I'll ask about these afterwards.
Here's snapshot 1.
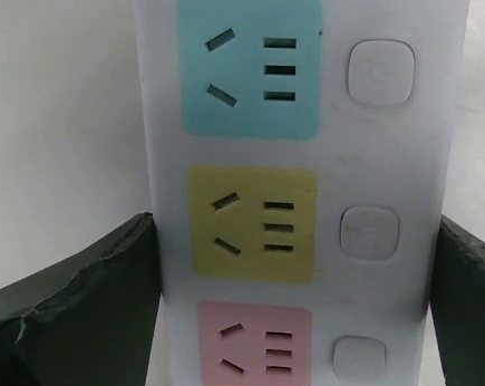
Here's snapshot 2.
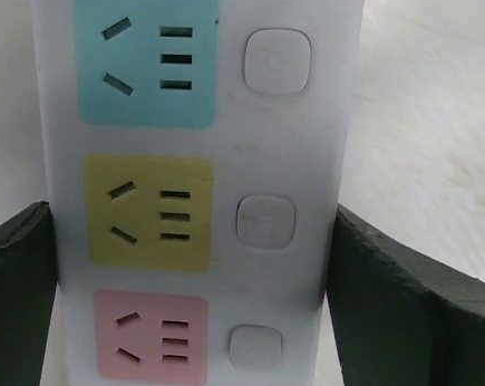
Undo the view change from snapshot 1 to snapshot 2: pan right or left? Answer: Left.
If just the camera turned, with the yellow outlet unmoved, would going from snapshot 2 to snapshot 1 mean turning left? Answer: Yes.
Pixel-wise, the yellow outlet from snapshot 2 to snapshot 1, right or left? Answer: Right.
